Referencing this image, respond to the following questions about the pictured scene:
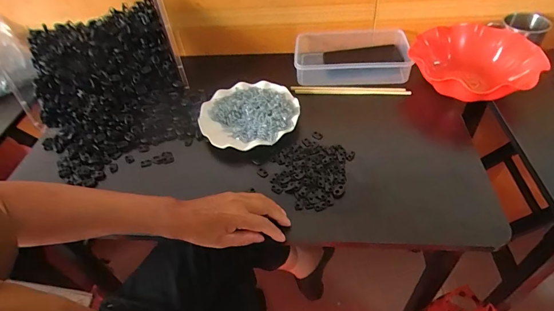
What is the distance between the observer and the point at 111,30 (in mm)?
712

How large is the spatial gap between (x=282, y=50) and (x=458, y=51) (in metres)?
0.39

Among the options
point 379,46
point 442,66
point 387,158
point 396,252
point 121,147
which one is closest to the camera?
point 387,158

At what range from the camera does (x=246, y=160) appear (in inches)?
23.20

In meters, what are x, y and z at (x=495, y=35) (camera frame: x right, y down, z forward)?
(0.446, -0.245, 0.697)

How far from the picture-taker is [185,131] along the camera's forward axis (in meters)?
0.65

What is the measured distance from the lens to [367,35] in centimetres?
76.7

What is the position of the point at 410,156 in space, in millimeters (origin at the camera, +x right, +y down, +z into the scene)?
(224, 1, 574)

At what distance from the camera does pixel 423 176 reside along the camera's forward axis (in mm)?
538

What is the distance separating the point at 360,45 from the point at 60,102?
63.8 cm

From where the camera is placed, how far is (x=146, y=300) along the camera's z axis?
0.56m

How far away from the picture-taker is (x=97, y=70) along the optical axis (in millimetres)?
682

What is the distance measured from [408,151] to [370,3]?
0.35m

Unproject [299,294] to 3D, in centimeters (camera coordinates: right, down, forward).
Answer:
(7.9, 48.7, 119.8)

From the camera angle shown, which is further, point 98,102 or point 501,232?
point 98,102

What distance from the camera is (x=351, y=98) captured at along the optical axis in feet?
2.30

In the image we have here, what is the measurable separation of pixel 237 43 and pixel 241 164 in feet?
1.23

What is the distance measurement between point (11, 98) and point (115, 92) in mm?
315

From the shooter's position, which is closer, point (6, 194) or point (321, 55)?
point (6, 194)

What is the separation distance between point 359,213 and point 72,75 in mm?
603

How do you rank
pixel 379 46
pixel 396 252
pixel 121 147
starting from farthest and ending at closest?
pixel 396 252
pixel 379 46
pixel 121 147

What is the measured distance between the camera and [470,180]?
512 millimetres

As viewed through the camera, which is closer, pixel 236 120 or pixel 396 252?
pixel 236 120
